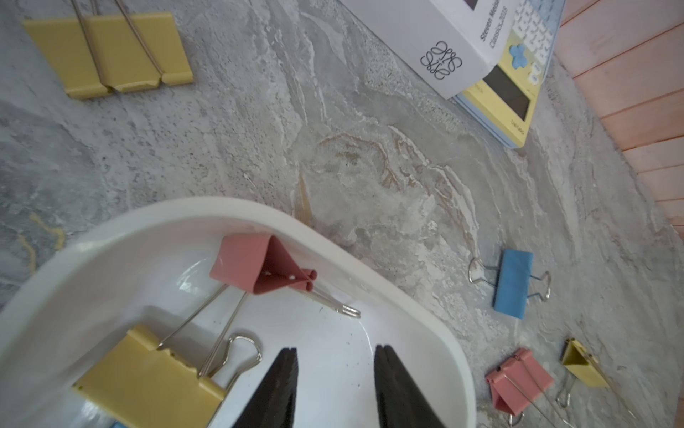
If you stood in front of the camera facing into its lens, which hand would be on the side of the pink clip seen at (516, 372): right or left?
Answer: left
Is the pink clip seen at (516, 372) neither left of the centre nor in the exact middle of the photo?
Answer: yes
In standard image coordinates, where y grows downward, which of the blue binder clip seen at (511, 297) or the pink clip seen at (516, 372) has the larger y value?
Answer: the pink clip
